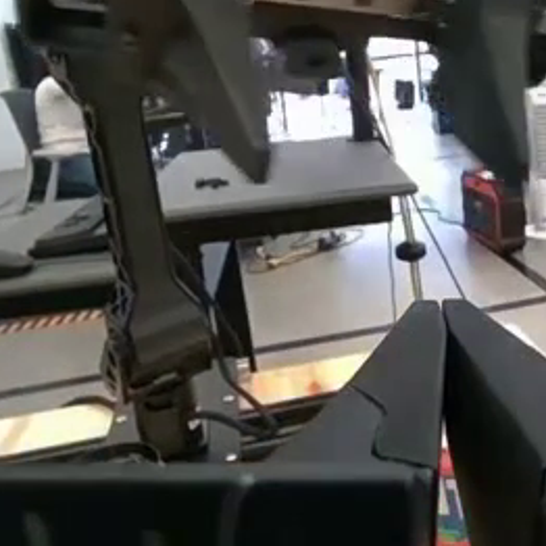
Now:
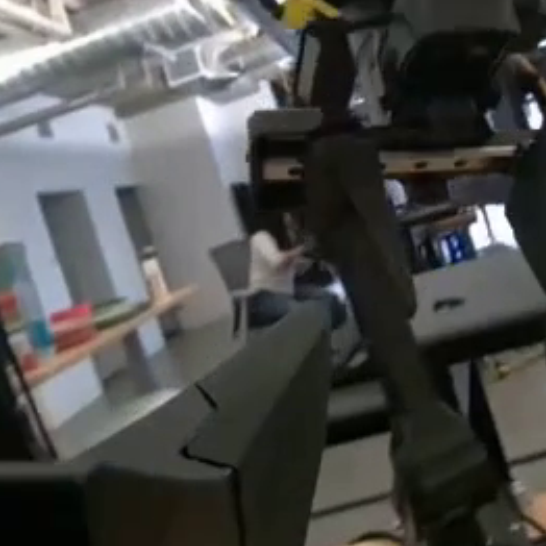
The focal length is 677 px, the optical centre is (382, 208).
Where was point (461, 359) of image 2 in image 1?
[219, 239]
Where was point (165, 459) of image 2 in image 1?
on the gripper
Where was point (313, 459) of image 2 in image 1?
on the gripper
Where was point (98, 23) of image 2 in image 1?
out of view
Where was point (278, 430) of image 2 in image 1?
on the gripper
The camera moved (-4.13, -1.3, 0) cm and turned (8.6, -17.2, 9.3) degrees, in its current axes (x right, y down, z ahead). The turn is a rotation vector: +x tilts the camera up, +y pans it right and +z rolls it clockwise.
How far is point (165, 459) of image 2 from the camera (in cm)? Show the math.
In image 1: it moves with the camera, so can't triangulate
Estimated depth ≈ 5.8 cm
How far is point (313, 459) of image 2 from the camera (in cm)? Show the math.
In image 1: it moves with the camera, so can't triangulate
Estimated depth ≈ 8.9 cm
